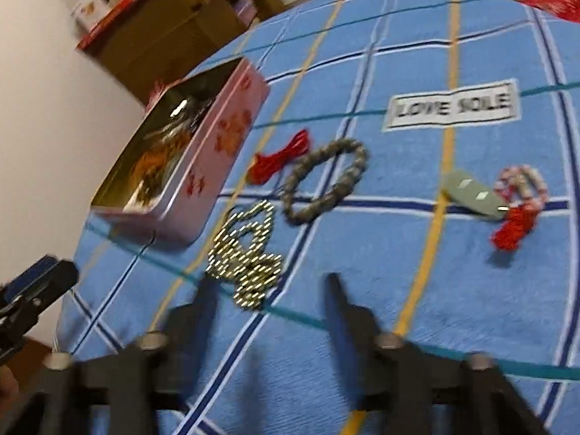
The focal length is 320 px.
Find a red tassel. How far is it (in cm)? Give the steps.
Location: (265, 167)
Edge pixels: (246, 178), (308, 133)
Apparent size = √((308 − 246)² + (178 − 133)²) = 77 px
Physical size ≈ 6.1 cm
Distance = focal length × physical size ÷ apparent size = 320 × 6.1 ÷ 77 = 25.4 cm
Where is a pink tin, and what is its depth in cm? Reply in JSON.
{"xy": [178, 213], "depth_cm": 23.5}
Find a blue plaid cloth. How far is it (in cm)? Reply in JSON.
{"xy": [399, 38], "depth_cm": 24.2}
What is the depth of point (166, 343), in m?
0.07
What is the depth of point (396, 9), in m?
0.27
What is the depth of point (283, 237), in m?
0.20
